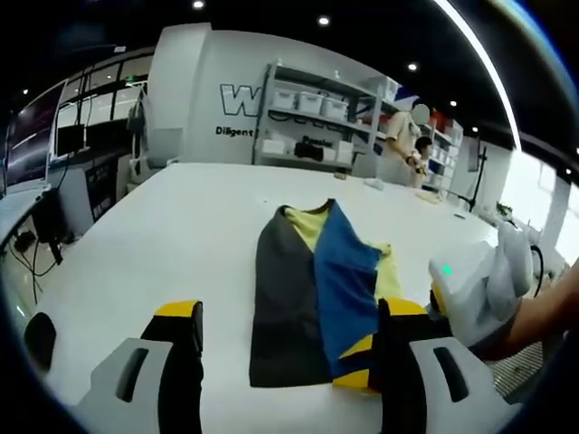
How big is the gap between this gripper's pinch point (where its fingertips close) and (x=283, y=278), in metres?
0.150

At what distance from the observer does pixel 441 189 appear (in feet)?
11.001

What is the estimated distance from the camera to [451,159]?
3.164 meters

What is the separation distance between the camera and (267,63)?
6.686ft

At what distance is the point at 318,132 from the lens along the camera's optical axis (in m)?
2.714

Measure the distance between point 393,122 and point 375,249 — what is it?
60.01 inches

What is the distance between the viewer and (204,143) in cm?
228.3

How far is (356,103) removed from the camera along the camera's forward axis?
103.76 inches

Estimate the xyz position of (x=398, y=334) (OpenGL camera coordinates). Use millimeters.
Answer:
(48, -54, -67)

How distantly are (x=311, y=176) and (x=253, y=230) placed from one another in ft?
2.262

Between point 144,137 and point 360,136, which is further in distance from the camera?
point 360,136

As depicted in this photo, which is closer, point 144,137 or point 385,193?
point 385,193

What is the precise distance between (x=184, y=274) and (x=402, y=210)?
83.3cm

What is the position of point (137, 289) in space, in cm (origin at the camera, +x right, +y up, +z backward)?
(-22.6, -10.5, -19.2)

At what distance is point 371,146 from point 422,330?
8.893 ft

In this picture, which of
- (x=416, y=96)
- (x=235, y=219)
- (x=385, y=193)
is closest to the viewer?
(x=235, y=219)

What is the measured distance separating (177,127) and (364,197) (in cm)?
206.5

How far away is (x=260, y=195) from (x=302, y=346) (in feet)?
1.675

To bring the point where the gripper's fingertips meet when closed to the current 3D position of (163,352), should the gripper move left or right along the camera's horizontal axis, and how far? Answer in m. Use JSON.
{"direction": "left", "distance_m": 0.050}

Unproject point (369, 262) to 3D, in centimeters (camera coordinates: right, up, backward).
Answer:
(14.2, -8.6, -33.3)

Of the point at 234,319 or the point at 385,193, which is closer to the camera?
the point at 234,319

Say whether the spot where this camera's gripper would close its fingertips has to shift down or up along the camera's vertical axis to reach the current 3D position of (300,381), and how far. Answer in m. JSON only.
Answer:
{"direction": "down", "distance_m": 0.117}

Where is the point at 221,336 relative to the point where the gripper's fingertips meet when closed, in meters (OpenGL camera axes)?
(-0.080, -0.086, -0.052)

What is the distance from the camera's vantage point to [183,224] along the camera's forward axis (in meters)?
0.380

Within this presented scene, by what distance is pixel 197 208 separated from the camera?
1.527ft

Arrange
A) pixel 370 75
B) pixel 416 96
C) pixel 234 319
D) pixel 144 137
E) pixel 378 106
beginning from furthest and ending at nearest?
pixel 416 96, pixel 370 75, pixel 378 106, pixel 144 137, pixel 234 319

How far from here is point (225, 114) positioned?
2.215 metres
